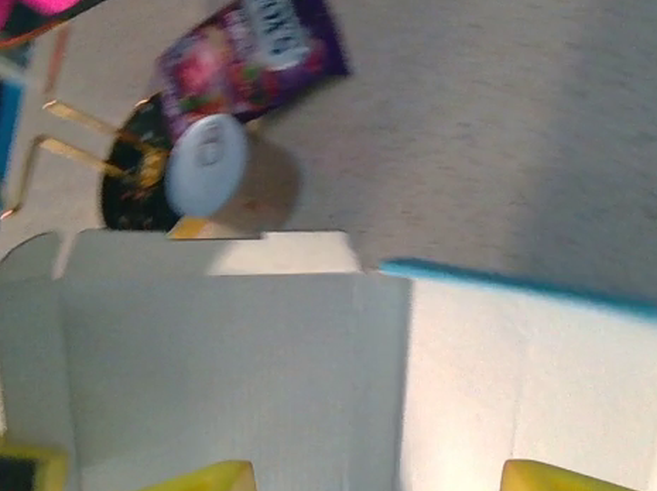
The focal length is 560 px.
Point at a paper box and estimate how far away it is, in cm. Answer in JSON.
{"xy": [377, 397], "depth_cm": 28.0}
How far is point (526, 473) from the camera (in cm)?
8.3
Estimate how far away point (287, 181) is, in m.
0.406
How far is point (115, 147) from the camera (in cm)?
52.7
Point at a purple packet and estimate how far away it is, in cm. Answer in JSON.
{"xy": [269, 45], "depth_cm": 41.6}
